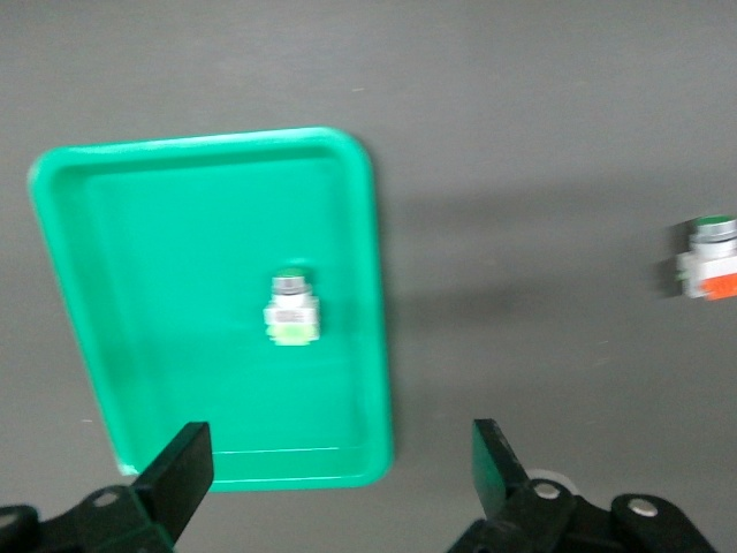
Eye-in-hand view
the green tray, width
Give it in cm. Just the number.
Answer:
27.1
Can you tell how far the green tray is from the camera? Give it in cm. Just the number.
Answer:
38.1
